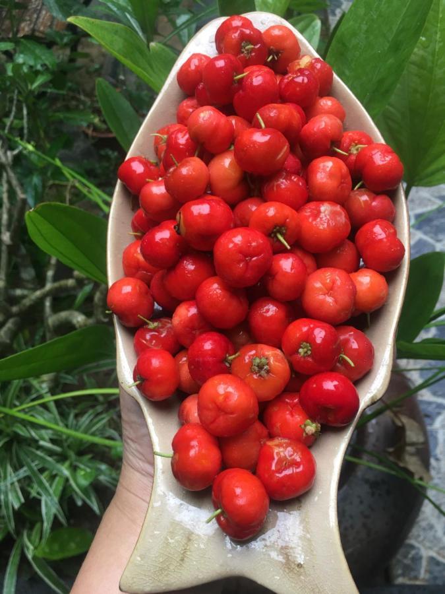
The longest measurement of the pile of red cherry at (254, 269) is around 0.22 meters.
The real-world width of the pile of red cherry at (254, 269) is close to 0.11 meters.
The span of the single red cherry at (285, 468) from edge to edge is 0.02 meters.
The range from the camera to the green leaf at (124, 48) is 0.41 meters.
